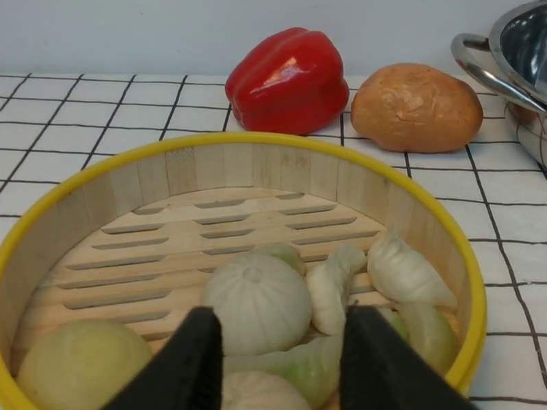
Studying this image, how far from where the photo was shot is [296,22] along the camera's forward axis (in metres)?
0.537

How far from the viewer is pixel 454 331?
280 mm

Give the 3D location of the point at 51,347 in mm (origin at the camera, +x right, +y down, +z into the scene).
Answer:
(-84, 54, 236)

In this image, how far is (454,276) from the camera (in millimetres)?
294

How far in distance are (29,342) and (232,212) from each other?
0.434ft

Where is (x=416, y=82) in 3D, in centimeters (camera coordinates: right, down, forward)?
(9.9, -8.5, 42.8)

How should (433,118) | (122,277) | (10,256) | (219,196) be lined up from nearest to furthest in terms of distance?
(10,256) < (122,277) < (219,196) < (433,118)

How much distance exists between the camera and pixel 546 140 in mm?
402

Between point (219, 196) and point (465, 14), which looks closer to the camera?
point (219, 196)

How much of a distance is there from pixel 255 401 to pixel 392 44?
0.407m

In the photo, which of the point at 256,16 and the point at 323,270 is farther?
the point at 256,16

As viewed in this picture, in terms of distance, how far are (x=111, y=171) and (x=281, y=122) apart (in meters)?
0.163

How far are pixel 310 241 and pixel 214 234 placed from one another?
0.054 meters

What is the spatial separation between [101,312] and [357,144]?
0.245 m

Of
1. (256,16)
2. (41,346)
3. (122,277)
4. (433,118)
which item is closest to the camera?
(41,346)

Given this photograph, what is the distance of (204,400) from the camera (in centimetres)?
9.2

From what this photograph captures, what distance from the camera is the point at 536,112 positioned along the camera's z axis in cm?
39.1

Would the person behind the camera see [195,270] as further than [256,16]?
No

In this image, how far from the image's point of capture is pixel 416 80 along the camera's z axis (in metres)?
0.429

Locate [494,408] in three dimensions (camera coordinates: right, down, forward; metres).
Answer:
(0.100, 0.092, 0.282)

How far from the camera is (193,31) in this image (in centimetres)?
54.0

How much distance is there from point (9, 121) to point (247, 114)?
0.615ft

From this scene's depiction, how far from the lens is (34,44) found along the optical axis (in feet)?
1.782
